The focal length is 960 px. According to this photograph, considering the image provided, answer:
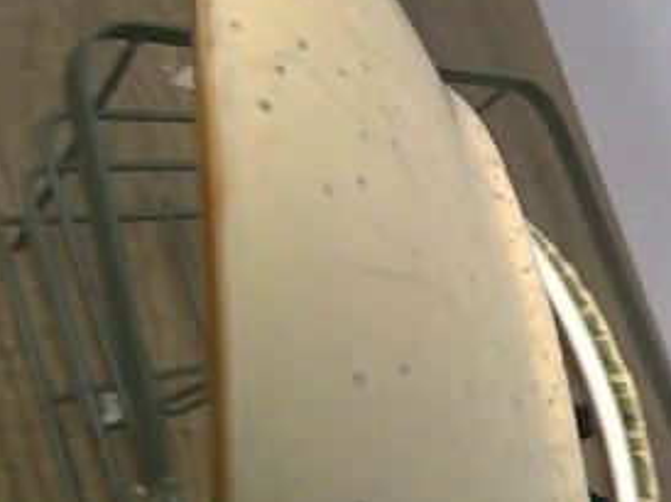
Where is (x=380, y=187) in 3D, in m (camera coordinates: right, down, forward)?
(0.004, -0.005, 0.073)

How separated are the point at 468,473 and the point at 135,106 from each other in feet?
1.241

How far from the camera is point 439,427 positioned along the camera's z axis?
0.221 ft

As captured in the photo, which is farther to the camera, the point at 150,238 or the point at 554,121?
the point at 554,121

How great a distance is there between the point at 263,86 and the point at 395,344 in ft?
0.064

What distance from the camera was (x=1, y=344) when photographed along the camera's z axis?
343 mm

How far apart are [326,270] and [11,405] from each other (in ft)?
0.980

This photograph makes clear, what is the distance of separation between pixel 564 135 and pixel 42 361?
242 mm

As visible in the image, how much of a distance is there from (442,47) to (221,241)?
58.6 cm

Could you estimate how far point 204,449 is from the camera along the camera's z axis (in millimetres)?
376

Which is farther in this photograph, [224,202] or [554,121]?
[554,121]

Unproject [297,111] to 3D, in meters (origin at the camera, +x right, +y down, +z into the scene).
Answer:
(-0.002, -0.010, 0.068)

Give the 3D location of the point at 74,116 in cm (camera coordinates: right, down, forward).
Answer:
(-6.8, -3.6, 26.7)

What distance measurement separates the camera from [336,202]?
2.63 inches

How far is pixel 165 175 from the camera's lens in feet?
1.387

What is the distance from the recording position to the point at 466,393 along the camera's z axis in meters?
0.072

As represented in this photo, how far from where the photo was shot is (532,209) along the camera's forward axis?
0.621 m

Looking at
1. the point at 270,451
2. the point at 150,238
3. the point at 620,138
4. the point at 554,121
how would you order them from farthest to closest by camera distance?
the point at 620,138, the point at 554,121, the point at 150,238, the point at 270,451

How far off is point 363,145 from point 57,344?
0.994ft

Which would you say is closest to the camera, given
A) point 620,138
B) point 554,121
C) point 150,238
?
point 150,238

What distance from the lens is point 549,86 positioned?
0.711m

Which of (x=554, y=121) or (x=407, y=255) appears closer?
(x=407, y=255)

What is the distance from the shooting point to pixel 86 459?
1.139 feet
